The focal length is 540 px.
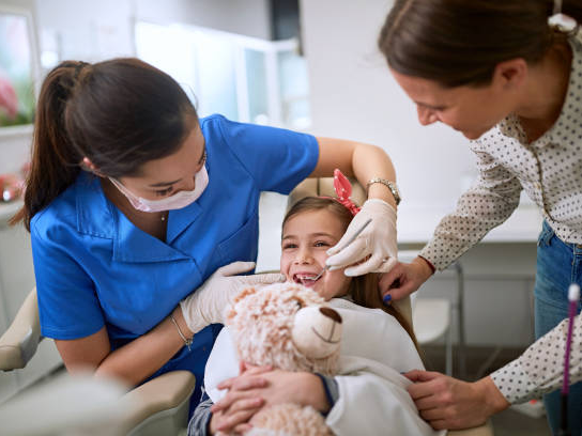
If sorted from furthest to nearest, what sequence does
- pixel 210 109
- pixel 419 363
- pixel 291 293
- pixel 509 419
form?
pixel 210 109
pixel 509 419
pixel 419 363
pixel 291 293

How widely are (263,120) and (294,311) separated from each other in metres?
5.63

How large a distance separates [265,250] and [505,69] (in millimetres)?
1307

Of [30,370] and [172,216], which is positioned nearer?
[172,216]

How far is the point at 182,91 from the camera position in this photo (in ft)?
3.56

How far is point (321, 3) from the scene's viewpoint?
107 inches

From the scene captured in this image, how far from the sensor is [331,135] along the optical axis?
2.87 meters

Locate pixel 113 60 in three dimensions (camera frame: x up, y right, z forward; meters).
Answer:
(0.31, -0.35, 1.06)

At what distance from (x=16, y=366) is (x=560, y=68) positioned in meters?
1.34

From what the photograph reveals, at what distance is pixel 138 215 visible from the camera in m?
1.28

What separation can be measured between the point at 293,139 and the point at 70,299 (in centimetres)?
67

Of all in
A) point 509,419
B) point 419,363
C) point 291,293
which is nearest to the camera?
point 291,293

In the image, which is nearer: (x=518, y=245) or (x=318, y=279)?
(x=318, y=279)

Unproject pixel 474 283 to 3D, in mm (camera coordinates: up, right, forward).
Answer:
(-343, 957, 2812)

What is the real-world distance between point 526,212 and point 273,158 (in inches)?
64.0

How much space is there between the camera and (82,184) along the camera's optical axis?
4.09 ft

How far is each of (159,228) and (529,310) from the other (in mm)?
2143

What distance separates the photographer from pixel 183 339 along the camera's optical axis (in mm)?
1232

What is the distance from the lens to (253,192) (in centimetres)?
138

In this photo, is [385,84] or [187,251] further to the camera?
[385,84]

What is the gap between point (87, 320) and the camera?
1.18 m

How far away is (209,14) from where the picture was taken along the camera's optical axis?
6.28 meters

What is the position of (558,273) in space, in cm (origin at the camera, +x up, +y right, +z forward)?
(-12, 59, 119)
